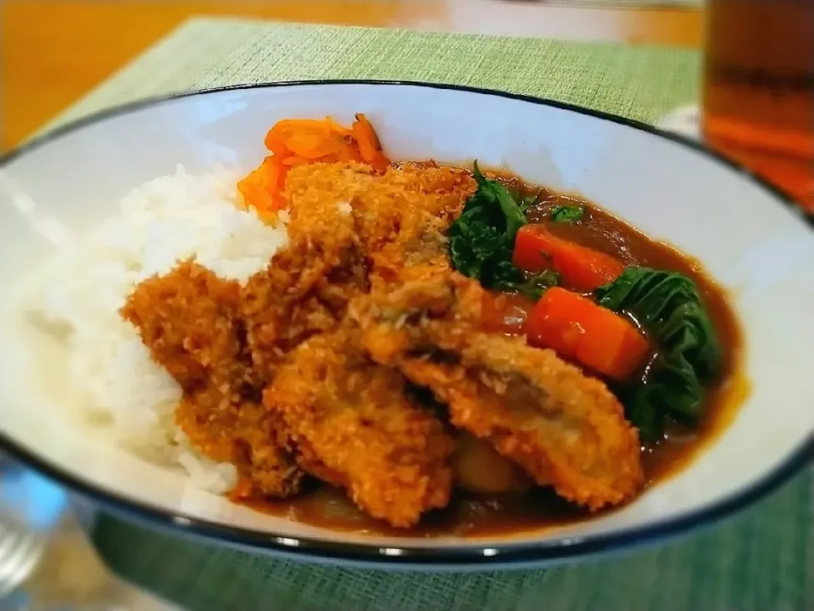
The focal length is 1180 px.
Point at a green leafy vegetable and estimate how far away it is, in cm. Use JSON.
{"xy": [674, 345], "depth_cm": 33.2}
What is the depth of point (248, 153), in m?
0.415
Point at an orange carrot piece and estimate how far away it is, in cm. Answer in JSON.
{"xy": [586, 333], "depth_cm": 32.9}
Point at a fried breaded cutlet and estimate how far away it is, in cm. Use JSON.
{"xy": [506, 389], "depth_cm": 28.6}
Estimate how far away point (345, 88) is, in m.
0.412
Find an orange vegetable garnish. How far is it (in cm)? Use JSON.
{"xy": [307, 151], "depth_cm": 40.2}
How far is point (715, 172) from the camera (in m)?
0.352
